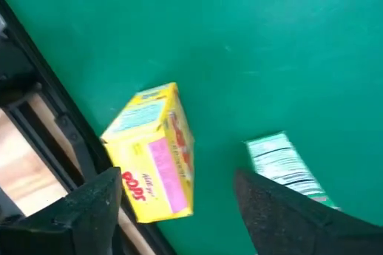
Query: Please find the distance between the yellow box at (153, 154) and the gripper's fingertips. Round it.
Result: Around 5 centimetres.
